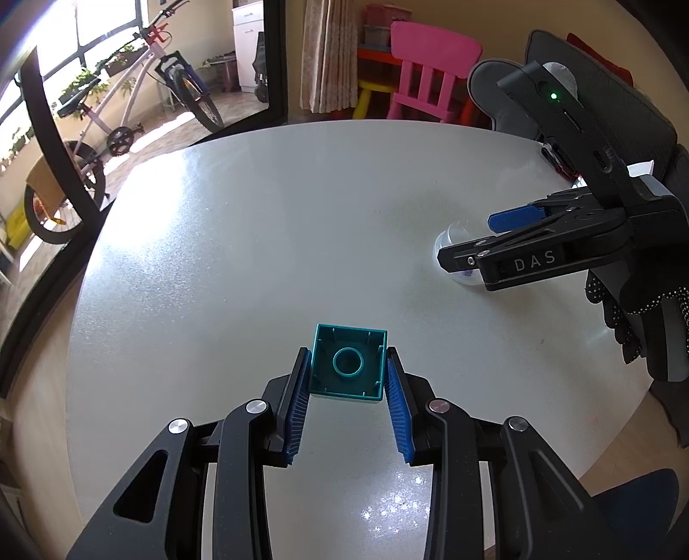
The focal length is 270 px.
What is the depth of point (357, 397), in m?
0.103
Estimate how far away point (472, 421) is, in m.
0.068
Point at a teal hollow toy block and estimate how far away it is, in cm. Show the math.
Pixel: (348, 360)
Edges: (345, 397), (352, 327)
Apparent size = √((352 - 345)² + (397 - 327)²) = 70 px
True size ≈ 3.1 cm
Distance = focal length × true size / apparent size = 270 × 3.1 / 70 = 12.0 cm
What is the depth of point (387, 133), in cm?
34.7
